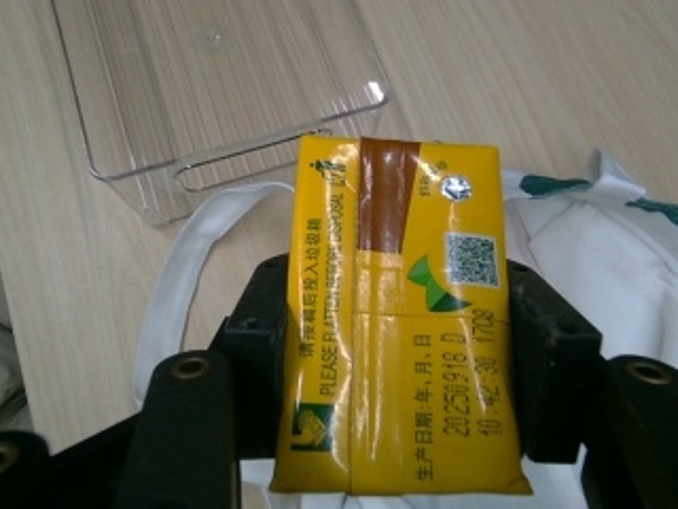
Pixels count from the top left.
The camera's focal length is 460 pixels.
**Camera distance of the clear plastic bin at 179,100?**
The clear plastic bin at 179,100 sits about 12.4 inches away.

